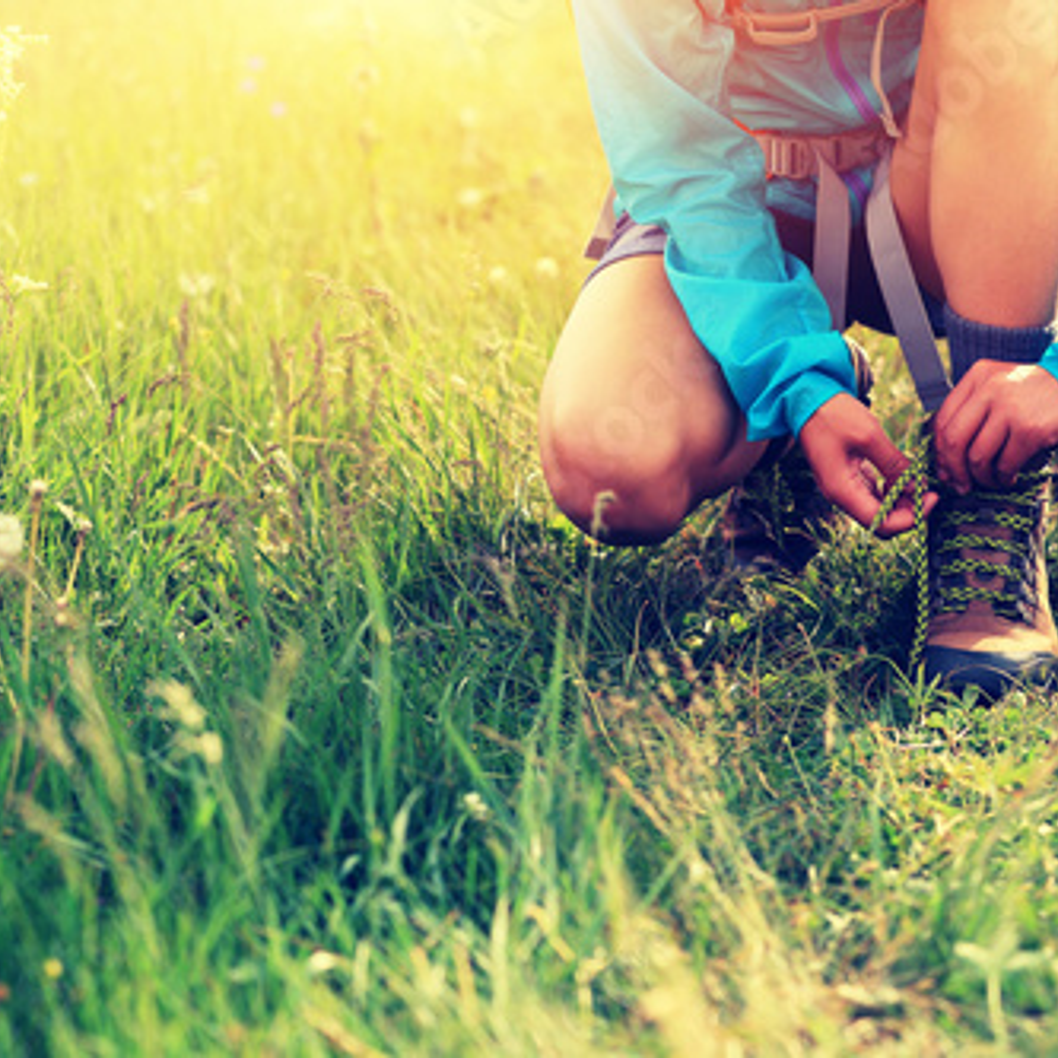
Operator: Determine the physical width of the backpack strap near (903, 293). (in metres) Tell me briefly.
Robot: In reality, the backpack strap near (903, 293) is 0.03 m wide.
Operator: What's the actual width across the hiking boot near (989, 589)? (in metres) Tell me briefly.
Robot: To fit around the hiking boot near (989, 589), the fingers should spread 0.09 m.
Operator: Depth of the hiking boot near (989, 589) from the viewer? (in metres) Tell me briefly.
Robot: The hiking boot near (989, 589) appears at a camera distance of 1.66 m.
